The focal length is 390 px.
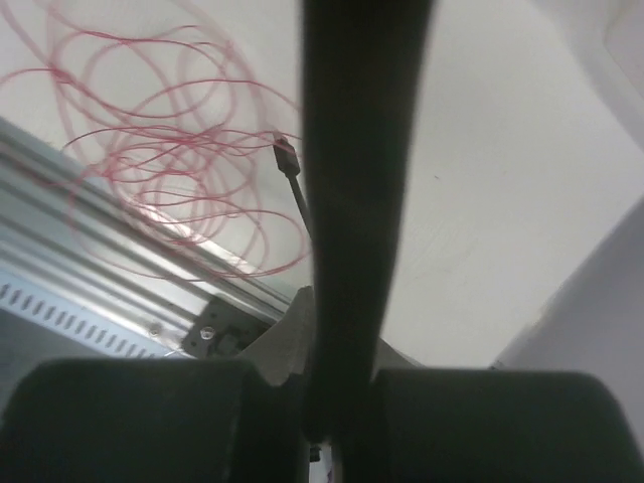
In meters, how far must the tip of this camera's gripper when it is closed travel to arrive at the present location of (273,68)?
0.265

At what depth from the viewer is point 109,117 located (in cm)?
33.8

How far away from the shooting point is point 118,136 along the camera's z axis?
1.130 ft

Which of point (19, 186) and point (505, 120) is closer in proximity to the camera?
point (19, 186)

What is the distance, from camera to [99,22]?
31.4cm

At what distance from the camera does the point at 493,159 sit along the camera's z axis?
40.4 centimetres

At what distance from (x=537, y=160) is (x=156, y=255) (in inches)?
15.92

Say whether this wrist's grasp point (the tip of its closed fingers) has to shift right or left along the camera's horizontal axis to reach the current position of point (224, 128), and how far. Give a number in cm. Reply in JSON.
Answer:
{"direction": "left", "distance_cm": 8.8}

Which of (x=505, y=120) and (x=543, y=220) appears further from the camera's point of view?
(x=543, y=220)

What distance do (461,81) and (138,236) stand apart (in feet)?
1.130

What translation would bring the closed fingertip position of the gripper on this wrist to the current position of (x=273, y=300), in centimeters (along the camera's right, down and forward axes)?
(-5.3, 4.0, 27.5)

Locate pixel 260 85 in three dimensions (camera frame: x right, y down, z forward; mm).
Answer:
(-56, -144, 348)

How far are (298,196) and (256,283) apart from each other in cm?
10.3

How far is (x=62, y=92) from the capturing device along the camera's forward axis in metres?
0.326

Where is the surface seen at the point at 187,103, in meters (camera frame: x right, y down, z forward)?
(-0.119, -0.126, 0.344)

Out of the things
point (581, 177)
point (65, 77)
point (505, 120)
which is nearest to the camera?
point (65, 77)

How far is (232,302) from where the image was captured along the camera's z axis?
0.416m

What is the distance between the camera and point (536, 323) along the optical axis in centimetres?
48.9

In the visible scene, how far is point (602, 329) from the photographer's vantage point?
1.557ft

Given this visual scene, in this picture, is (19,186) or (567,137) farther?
(567,137)

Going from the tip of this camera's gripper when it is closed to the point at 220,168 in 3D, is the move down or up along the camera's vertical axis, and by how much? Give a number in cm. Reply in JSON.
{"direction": "up", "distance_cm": 9.1}

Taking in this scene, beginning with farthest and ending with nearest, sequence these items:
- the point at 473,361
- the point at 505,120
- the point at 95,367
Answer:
the point at 473,361 > the point at 505,120 > the point at 95,367

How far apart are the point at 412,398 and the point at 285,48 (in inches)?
14.28

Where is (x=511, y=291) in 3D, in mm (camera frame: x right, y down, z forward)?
(223, 53, 463)

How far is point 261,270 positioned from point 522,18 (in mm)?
347

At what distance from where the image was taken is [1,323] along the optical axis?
38.3cm

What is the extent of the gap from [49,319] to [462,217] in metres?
0.437
